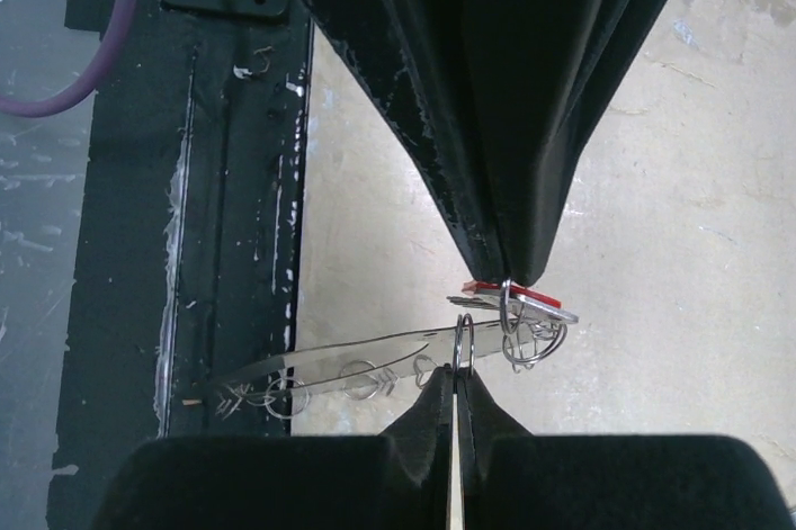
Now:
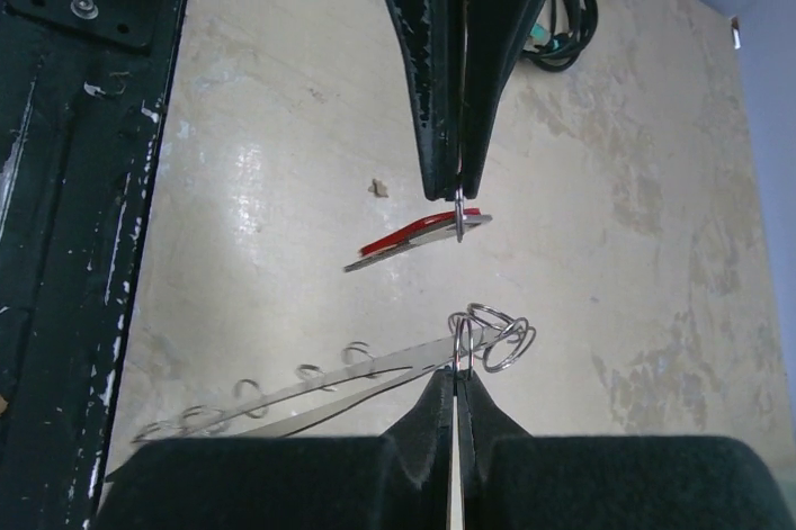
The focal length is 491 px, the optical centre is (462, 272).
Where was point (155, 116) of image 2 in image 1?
[300, 89]
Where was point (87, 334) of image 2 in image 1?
[260, 324]
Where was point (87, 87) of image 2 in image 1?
[236, 70]
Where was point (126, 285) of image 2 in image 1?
[289, 272]
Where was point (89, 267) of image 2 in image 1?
[256, 257]
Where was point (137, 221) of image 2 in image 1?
[293, 205]
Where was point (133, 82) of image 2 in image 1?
[276, 56]
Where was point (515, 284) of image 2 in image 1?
[725, 238]
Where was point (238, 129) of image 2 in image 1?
hidden
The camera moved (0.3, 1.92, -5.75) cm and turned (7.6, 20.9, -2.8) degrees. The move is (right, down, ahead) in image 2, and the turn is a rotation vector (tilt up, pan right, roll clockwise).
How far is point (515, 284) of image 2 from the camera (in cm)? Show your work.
In image 1: (725, 238)
Lens distortion: small
With the camera's turn undone = (725, 238) rotated by (-7.6, -20.9, 2.8) degrees = (524, 311)
Disparity in y = 311 - 284 = 27 px
Pixels from centre = 311 - 272 = 39 px
Depth = (focal length * move down - pixels from centre * move ahead) / disparity = (491 * 1.92 - 39 * (-5.75)) / 27 = (942.72 - (-224.25)) / 27 = 1166.97 / 27 = 43.2 cm
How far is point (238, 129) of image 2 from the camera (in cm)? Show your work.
In image 1: hidden, so can't triangulate
Depth: about 33.3 cm
